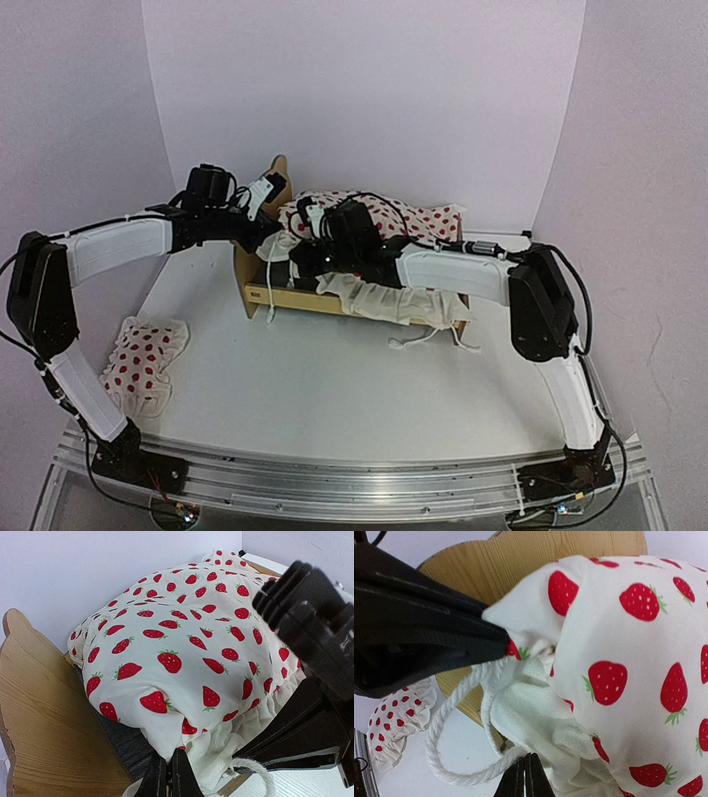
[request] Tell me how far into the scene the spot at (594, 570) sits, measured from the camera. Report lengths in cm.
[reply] 7.0
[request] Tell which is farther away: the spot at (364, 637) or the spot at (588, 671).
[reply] spot at (588, 671)
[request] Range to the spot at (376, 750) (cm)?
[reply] 30.0
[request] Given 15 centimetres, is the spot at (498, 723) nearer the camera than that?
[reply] yes
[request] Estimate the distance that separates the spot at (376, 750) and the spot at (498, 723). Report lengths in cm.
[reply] 39.8
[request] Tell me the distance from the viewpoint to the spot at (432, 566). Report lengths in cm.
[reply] 11.9
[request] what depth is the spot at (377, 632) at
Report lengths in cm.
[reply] 4.9
